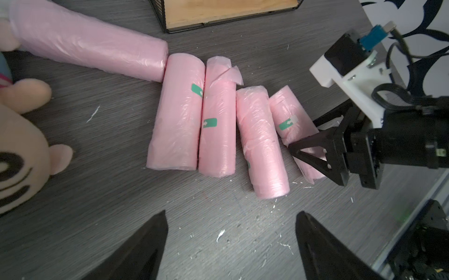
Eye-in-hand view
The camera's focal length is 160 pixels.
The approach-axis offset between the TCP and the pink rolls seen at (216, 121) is 4.5 inches.
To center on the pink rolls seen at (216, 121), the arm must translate left.
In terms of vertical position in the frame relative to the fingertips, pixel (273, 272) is further down.
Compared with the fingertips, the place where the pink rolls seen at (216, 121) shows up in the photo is higher.
